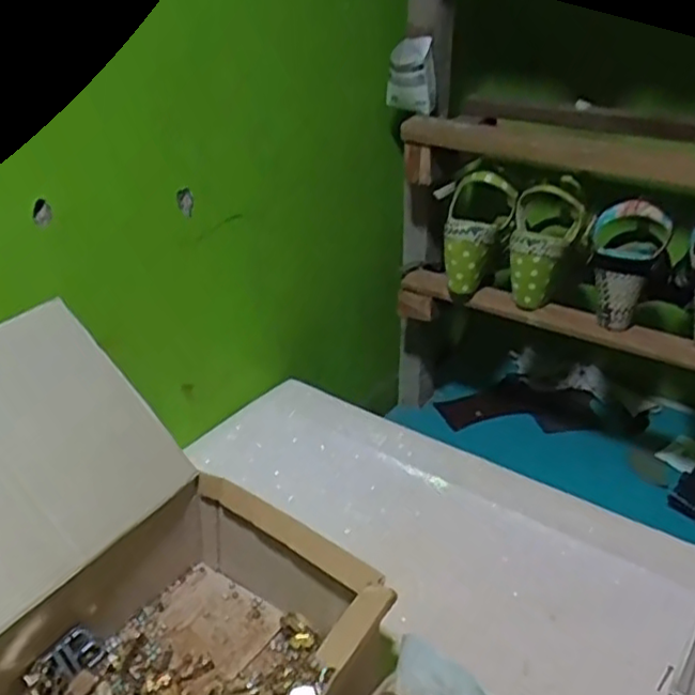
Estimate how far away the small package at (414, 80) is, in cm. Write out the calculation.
Edge pixels: (414, 37), (414, 113)
True size ≈ 9.3 cm
Size in the image = 113 - 37 = 76 px
Focal length ≈ 730 px
Depth = focal length * true size / size in the image = 730 * 9.3 / 76 = 89.3 cm
